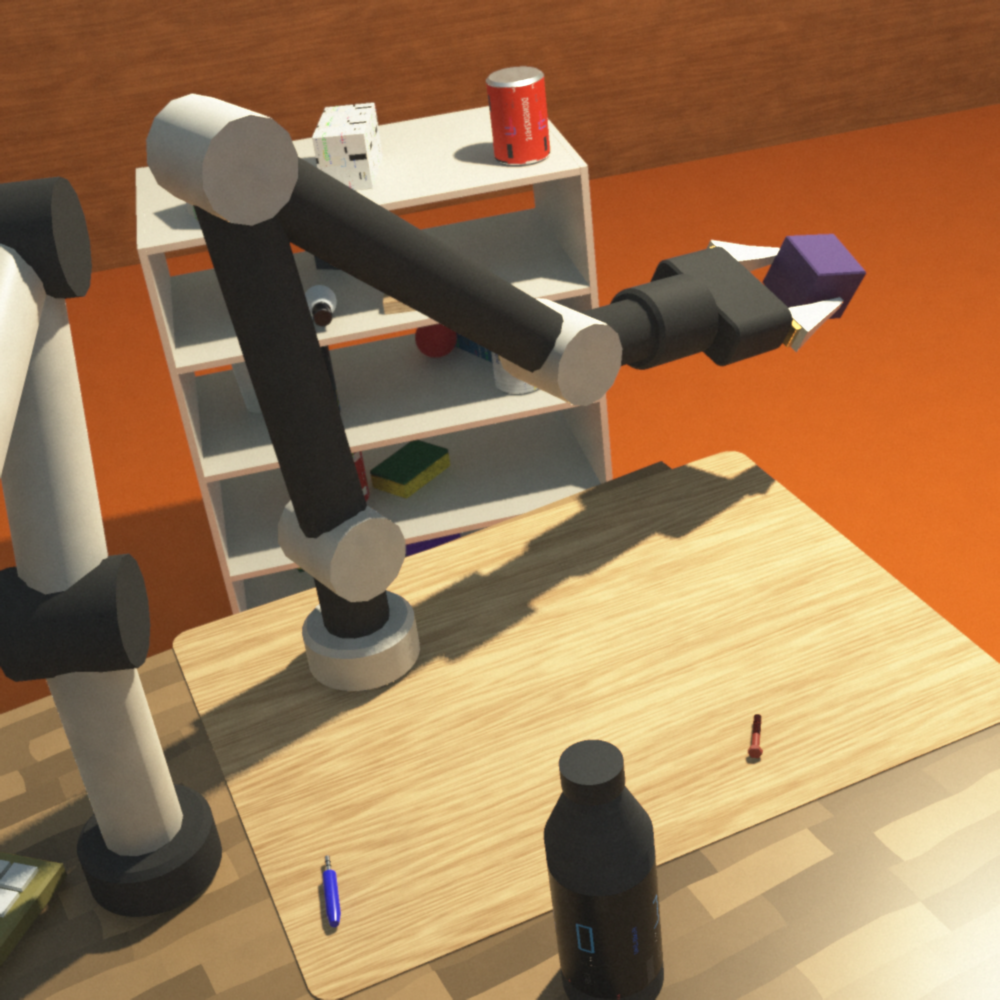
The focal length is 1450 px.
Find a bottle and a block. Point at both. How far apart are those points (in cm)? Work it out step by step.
Bottle: at (603, 880), depth ~ 66.7 cm
Block: at (814, 272), depth ~ 110.5 cm
Gap across the image ~ 39.9 cm
Depth gap = 110.5 - 66.7 = 43.8 cm
Total distance = sqrt(gap across the image**2 + depth gap**2) = sqrt(39.9**2 + 43.8**2) = 59.2 cm
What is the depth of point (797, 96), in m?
4.171
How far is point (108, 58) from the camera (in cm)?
370.9
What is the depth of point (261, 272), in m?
0.795
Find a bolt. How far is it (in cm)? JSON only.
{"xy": [756, 734], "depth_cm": 86.9}
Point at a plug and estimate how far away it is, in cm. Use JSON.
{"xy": [331, 894], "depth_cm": 79.7}
